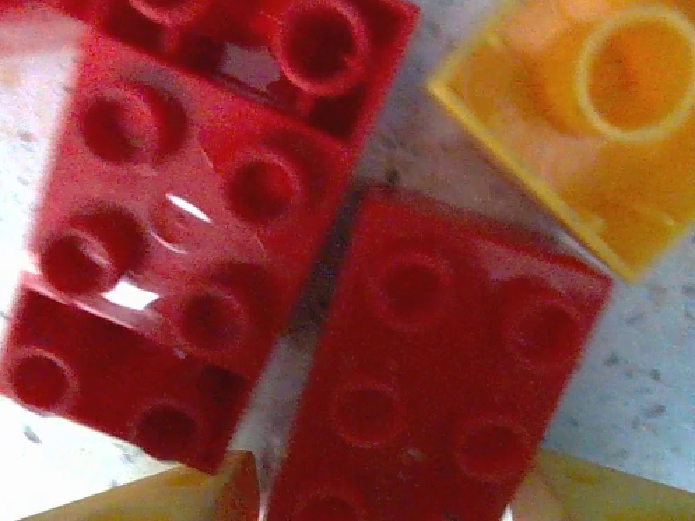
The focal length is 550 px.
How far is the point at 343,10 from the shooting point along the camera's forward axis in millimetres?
56

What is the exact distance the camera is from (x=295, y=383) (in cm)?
8.9

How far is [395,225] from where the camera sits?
0.200 feet

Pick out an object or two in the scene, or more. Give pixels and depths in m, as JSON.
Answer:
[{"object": "orange-yellow brick", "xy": [641, 88], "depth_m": 0.059}, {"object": "red brick", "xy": [417, 409], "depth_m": 0.067}]

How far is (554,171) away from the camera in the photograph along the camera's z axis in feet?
0.21

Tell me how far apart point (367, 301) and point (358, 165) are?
0.02 m

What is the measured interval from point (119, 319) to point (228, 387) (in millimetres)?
16

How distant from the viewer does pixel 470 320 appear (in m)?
0.06

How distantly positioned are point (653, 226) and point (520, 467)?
33mm

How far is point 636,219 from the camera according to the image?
2.41 inches

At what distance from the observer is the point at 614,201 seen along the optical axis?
0.208 feet

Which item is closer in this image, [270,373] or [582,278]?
[582,278]

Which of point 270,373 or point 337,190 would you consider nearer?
point 337,190

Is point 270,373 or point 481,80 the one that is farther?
point 270,373

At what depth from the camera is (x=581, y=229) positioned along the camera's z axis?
60 mm

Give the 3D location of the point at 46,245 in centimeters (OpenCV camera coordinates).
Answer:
(-3.3, -0.2, 6.2)

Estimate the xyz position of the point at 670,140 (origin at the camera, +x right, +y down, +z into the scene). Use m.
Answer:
(0.037, -0.014, 0.060)
